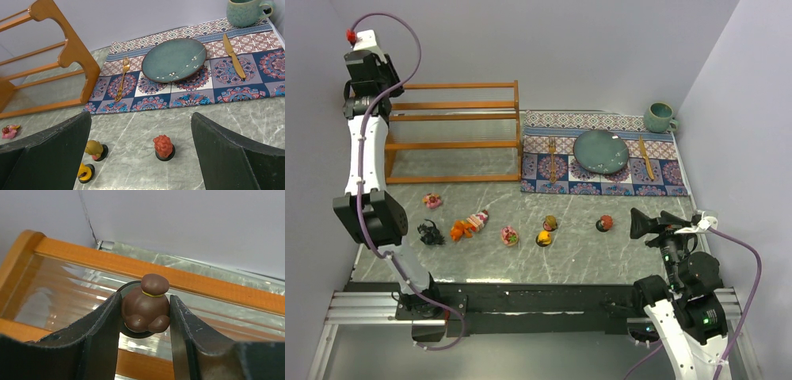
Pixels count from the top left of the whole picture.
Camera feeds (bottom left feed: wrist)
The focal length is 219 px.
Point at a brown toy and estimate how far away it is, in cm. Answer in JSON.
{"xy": [144, 304], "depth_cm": 12.0}
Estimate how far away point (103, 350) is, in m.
0.09
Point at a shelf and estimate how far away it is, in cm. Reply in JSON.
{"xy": [212, 282], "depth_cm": 21.5}
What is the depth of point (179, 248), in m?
0.53
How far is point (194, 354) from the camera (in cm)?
6.1
